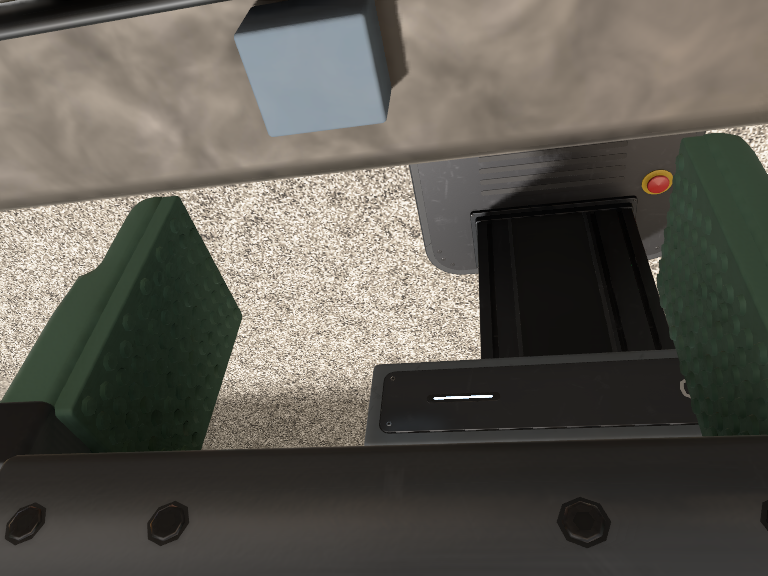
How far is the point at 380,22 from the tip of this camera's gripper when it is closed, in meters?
0.310

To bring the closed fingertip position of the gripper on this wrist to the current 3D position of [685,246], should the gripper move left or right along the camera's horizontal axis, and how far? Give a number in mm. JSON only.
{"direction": "right", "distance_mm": 45}

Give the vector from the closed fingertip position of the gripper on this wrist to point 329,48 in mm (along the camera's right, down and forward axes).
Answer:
(-40, -130, 234)

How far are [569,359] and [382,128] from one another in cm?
22.5

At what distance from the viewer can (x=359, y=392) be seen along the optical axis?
1.921 m

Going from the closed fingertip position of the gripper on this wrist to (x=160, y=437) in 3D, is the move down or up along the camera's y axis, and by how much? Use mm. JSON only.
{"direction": "down", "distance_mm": 37}

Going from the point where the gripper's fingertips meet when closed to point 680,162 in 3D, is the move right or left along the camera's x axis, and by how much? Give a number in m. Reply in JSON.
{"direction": "right", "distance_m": 0.043}

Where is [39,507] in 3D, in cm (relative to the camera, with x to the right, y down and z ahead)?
(-4.0, 2.5, 7.2)

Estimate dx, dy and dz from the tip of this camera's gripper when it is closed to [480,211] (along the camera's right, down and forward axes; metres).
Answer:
(0.158, -0.122, 0.942)

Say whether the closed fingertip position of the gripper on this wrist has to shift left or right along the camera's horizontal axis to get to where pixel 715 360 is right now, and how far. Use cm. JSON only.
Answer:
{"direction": "right", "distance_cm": 4.4}

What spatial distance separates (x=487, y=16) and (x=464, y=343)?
1.374 metres

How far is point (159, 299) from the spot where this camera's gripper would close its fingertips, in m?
0.054

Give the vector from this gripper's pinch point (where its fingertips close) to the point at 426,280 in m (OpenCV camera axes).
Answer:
(0.098, -0.009, 1.426)

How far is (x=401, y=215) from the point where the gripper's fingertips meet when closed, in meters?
1.297

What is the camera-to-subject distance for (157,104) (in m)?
0.452

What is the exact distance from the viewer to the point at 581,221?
3.352ft

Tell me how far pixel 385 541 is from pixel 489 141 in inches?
16.47

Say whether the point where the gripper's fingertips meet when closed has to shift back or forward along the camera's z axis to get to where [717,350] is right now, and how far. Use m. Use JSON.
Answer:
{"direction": "back", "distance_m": 0.033}

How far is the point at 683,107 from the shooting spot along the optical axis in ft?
1.374

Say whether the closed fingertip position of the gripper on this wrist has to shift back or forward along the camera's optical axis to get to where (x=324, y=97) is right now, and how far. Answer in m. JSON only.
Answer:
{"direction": "forward", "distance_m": 0.256}
